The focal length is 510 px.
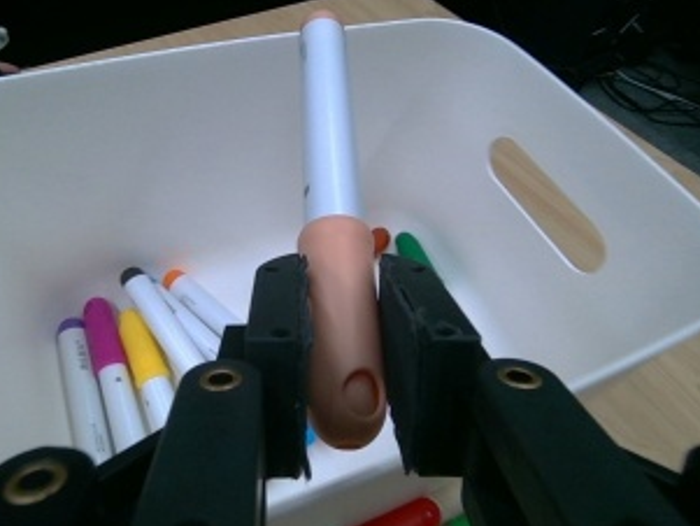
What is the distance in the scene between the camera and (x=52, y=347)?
0.823 ft

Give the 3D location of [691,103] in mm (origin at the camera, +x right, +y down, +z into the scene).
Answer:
(1109, -521, 1756)

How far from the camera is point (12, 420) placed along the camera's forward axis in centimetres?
18.7

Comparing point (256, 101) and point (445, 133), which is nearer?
point (256, 101)

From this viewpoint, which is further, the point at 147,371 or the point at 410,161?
the point at 410,161

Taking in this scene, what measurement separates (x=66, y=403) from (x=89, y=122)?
5.48 inches

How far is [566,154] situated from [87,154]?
21.1 centimetres

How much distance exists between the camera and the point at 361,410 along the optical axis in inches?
3.41

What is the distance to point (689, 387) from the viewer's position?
0.320 metres

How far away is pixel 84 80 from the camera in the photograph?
0.621 ft

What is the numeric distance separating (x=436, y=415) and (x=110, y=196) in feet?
0.696

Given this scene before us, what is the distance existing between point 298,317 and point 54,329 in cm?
23.6

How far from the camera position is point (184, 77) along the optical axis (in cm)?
21.0

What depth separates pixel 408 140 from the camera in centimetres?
29.5

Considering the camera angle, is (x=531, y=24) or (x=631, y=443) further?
(x=531, y=24)

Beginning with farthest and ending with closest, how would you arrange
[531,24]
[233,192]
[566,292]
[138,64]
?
[531,24]
[233,192]
[566,292]
[138,64]

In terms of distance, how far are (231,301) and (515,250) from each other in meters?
0.160

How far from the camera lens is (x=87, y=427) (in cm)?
22.8

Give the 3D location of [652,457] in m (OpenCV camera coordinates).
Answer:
(0.162, 0.105, 0.289)

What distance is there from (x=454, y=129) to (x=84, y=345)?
0.228 m

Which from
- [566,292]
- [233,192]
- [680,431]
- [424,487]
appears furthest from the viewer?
[680,431]

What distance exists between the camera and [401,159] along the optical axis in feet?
0.995

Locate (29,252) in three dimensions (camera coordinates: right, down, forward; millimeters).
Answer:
(-155, -5, 229)
